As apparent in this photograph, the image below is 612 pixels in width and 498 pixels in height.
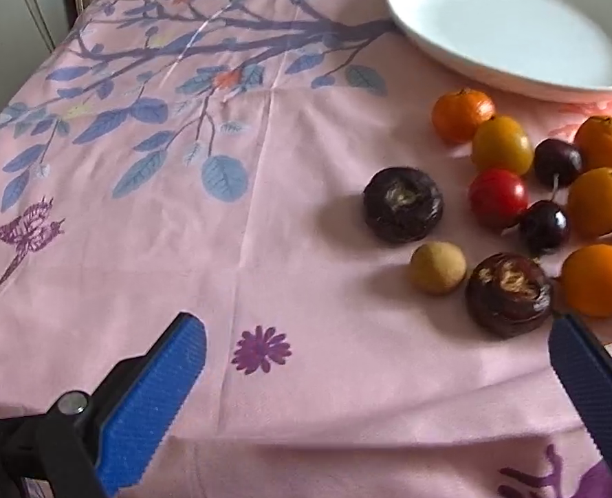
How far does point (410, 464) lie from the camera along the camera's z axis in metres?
0.134

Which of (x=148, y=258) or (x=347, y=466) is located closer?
(x=347, y=466)

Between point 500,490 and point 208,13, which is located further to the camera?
point 208,13

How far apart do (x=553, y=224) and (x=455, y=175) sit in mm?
68

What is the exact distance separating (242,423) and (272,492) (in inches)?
1.33

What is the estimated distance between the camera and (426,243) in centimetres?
19.0

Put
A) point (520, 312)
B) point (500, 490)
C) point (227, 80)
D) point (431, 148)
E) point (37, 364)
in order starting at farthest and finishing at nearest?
point (227, 80) > point (431, 148) > point (37, 364) > point (520, 312) > point (500, 490)

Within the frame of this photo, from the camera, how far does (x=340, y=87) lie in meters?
0.285

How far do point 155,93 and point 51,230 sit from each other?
0.476 feet

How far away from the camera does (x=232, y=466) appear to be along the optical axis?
0.495ft

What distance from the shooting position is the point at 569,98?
22.4cm

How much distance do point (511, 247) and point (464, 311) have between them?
0.046m

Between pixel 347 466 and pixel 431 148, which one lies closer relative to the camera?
pixel 347 466

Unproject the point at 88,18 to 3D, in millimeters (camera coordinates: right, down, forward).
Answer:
(-298, -280, 438)

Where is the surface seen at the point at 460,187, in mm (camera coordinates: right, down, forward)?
(86, -34, 223)

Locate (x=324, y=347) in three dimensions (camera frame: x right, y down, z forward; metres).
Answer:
(0.007, 0.044, 0.185)

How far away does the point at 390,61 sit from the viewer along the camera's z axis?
298 mm

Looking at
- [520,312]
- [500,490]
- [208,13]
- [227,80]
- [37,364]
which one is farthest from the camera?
[208,13]

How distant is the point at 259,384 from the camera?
0.179 meters

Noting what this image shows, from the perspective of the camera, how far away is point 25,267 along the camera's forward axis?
236 mm

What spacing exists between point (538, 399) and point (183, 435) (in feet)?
0.472

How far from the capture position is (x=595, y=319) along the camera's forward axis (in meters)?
0.164

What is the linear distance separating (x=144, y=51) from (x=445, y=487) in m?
0.427
